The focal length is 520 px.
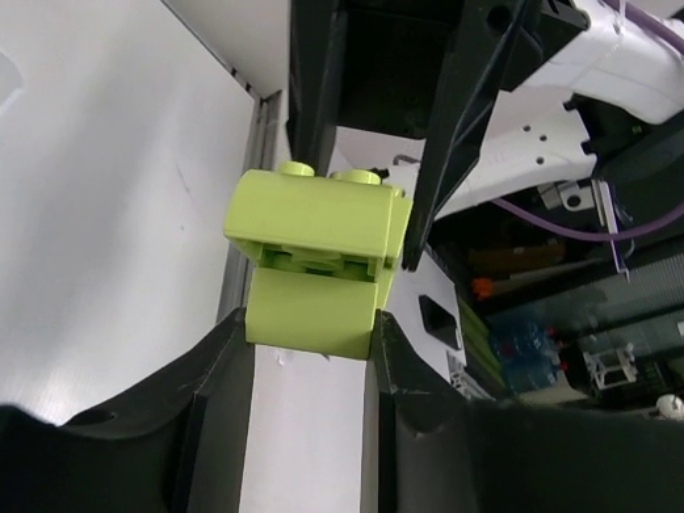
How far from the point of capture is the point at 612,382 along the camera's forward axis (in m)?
4.736

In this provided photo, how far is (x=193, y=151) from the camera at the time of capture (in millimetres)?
542

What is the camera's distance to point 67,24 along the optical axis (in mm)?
452

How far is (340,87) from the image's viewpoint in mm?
202

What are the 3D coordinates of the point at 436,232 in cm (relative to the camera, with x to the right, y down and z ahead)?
(77.2, -19.3, 429.0)

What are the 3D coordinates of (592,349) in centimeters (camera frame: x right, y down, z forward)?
(229.3, 85.5, 478.6)

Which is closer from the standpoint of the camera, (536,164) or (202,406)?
(202,406)

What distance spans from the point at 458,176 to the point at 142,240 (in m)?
0.318

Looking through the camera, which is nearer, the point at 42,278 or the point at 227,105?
the point at 42,278

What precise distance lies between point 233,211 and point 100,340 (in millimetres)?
310

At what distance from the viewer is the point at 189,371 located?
0.095m

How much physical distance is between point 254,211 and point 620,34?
13.18 inches

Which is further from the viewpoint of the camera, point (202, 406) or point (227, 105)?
point (227, 105)

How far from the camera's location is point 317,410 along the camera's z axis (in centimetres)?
54.9

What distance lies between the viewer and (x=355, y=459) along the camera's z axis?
22.68 inches

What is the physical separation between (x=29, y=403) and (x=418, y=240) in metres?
0.274

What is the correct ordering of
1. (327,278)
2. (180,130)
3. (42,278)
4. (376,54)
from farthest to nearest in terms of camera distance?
1. (180,130)
2. (42,278)
3. (376,54)
4. (327,278)

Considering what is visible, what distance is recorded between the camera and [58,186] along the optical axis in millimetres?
380

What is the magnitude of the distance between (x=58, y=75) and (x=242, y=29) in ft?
1.082

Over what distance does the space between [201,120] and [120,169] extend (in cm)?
16.0

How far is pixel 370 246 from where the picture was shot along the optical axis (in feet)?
0.334

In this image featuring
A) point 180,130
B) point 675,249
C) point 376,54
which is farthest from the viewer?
point 675,249

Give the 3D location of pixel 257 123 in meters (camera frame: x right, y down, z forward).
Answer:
(-0.113, -0.177, 0.687)
